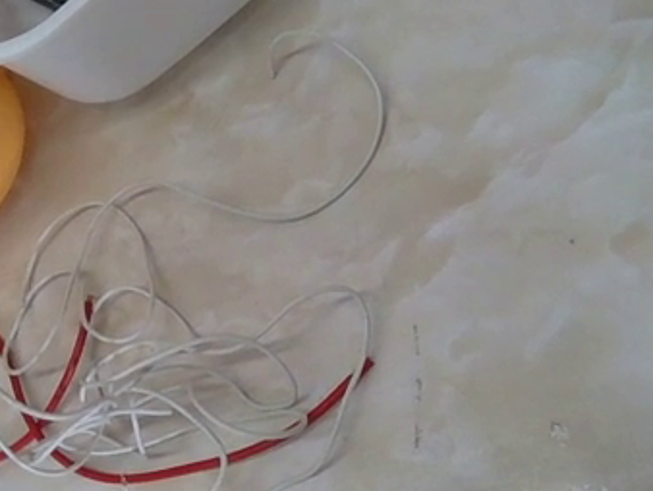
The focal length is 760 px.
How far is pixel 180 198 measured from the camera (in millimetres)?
283

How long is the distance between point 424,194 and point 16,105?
17.1cm

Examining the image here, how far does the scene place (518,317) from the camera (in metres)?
0.227

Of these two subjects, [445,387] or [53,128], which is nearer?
[445,387]

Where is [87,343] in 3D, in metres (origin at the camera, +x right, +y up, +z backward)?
(-0.090, -0.037, -0.280)

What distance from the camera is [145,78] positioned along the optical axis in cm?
28.8

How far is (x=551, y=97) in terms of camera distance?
0.242 m

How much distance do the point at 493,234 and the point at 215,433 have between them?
111mm

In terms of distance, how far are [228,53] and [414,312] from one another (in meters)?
0.125

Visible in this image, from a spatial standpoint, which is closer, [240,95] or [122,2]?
[122,2]

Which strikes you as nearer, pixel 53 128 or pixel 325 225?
pixel 325 225

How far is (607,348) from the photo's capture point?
216 millimetres

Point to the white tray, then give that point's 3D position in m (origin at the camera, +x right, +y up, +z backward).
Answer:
[174,2], at (-0.052, 0.082, -0.260)

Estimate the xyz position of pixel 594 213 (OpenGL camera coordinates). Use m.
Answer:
(0.077, 0.009, -0.228)

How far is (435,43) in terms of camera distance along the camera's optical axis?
0.859 ft

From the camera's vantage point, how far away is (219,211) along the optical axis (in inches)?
10.82

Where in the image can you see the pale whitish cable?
(155,379)

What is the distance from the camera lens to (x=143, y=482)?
255 millimetres

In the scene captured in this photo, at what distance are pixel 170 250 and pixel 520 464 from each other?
0.142 metres
